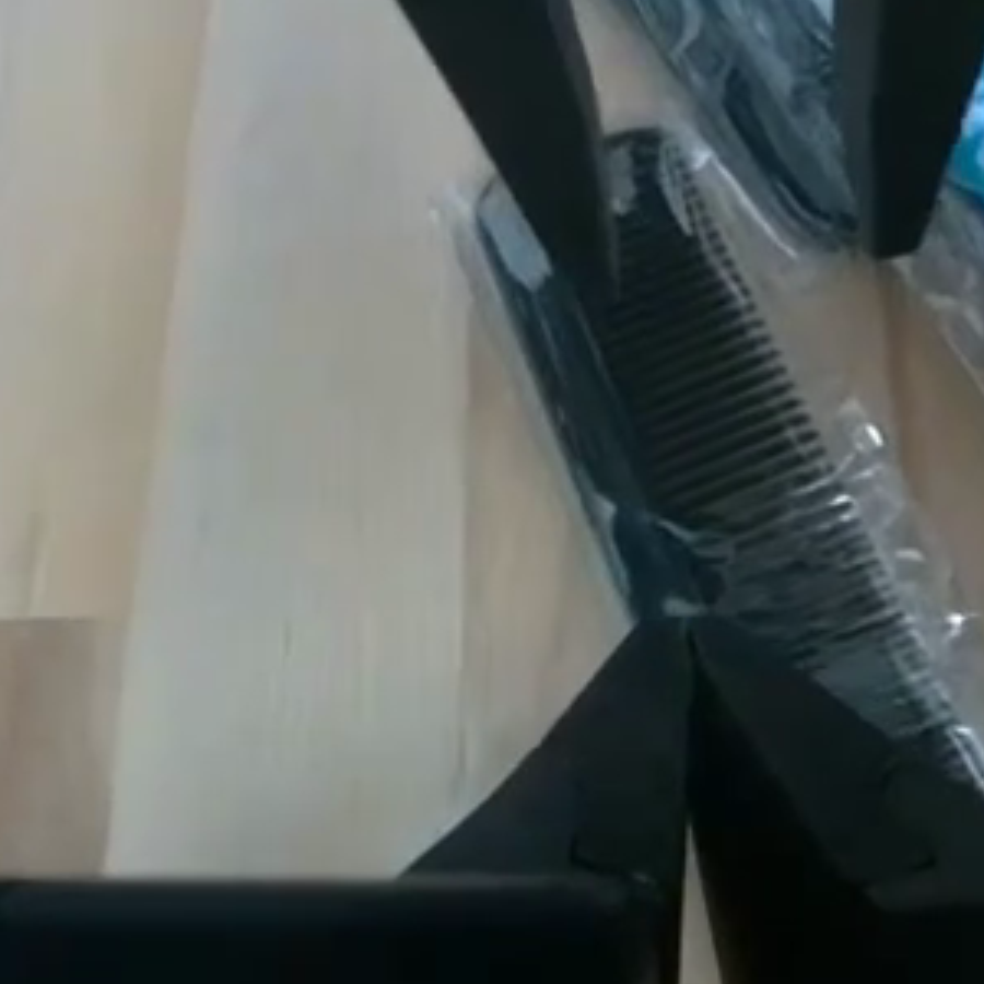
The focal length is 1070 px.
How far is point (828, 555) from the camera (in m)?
0.12
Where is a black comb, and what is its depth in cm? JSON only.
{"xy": [719, 503], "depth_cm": 12.7}
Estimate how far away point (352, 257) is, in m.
0.15
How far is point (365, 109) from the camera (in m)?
0.15
